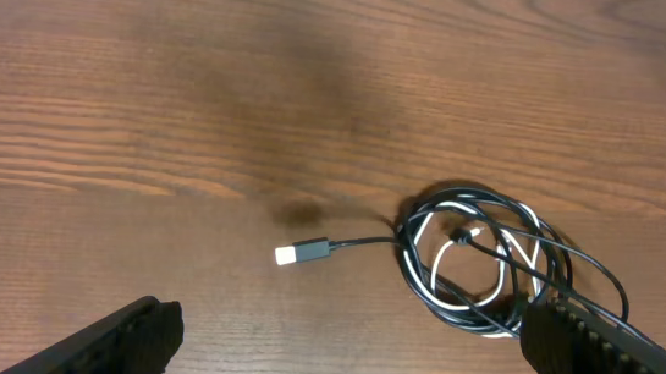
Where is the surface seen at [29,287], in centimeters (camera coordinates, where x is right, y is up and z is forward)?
(-23.3, -7.8, 31.7)

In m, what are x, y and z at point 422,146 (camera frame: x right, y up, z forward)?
(0.087, 0.040, 0.383)

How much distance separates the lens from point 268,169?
1.179 ft

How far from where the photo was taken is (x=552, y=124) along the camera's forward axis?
0.407 metres

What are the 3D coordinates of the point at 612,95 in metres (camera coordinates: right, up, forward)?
(0.314, 0.102, 0.425)

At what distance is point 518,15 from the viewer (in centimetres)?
43.2

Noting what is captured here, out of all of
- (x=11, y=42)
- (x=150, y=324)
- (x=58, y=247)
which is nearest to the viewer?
(x=150, y=324)

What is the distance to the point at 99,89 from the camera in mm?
357

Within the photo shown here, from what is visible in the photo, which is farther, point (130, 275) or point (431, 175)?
point (431, 175)

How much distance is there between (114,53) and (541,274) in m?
0.431

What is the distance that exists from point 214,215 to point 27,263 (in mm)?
144

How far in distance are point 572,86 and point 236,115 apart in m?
0.359

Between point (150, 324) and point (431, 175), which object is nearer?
point (150, 324)

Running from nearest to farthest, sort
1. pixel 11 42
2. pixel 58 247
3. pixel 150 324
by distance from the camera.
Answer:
1. pixel 150 324
2. pixel 58 247
3. pixel 11 42

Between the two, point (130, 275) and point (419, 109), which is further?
point (419, 109)

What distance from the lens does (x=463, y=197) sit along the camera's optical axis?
36.4 centimetres

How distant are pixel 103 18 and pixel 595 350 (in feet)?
1.436

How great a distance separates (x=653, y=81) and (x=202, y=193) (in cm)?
50.9

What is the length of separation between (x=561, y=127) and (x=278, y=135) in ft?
0.972

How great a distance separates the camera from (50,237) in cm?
32.6

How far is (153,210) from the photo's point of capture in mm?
340

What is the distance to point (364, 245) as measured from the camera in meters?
0.355

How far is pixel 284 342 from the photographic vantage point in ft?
1.081
